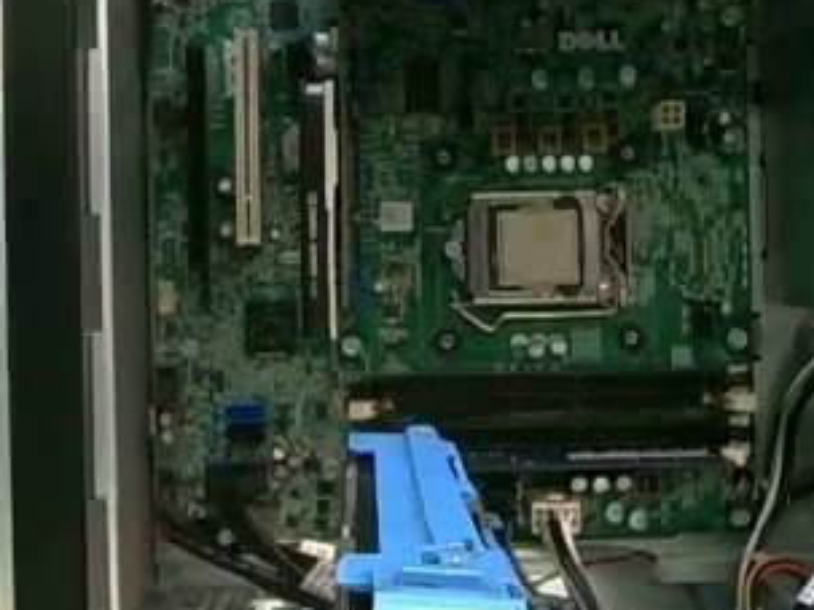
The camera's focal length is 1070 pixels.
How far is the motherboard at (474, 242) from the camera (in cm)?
43.6
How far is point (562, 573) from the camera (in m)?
0.391
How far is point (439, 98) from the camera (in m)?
0.433
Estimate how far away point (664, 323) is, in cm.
43.2
